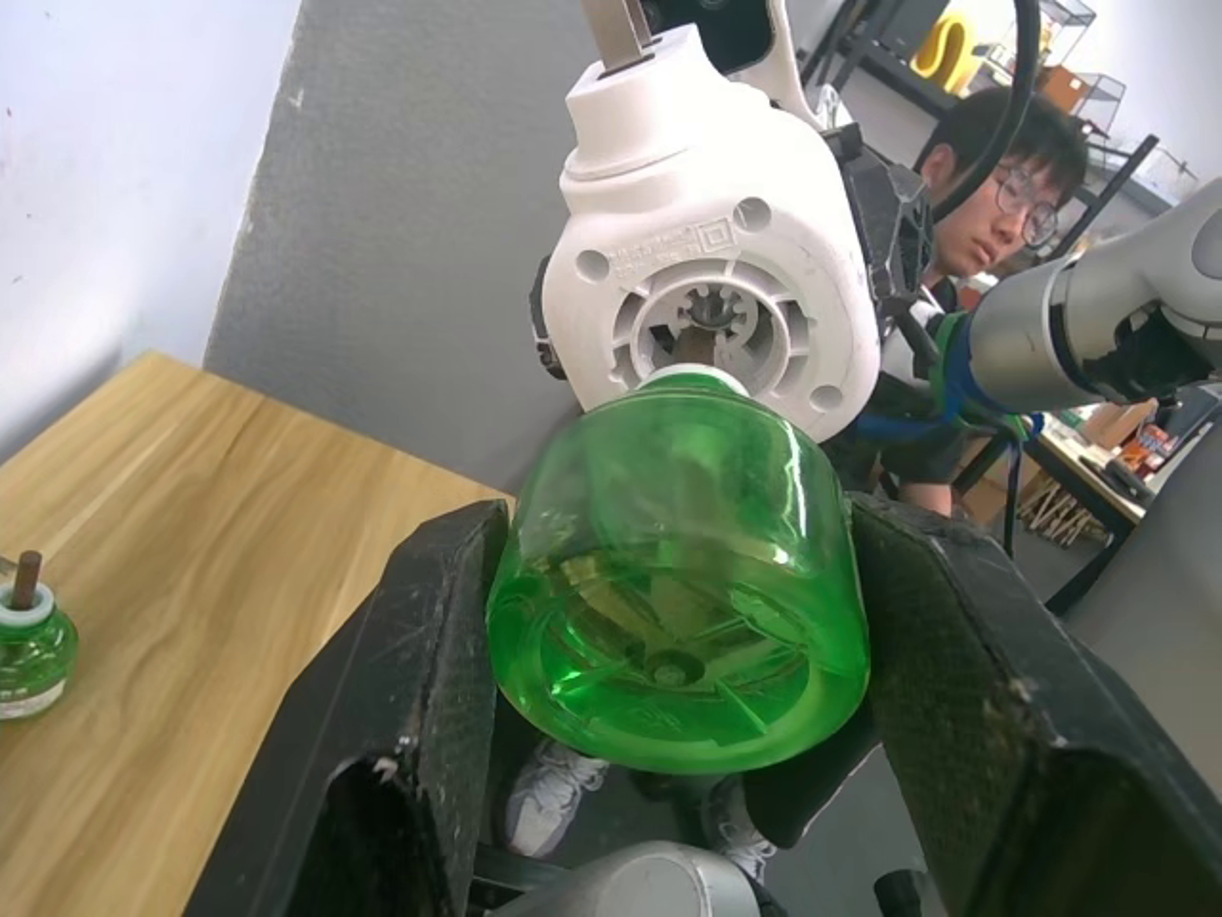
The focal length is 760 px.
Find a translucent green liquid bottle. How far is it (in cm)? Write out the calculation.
Pixel: (676, 574)
Edges: (488, 608), (852, 549)
Size in the image = √((852 − 488)² + (608 − 549)²) = 369 px
Physical size ≈ 4.1 cm
Distance from the camera = focal length × physical size ÷ size in the image = 760 × 4.1 ÷ 369 = 8.4 cm
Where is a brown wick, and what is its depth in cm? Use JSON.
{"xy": [27, 579], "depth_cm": 30.4}
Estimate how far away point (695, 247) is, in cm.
11.5
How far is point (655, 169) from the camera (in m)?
0.114
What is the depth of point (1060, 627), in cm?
6.6
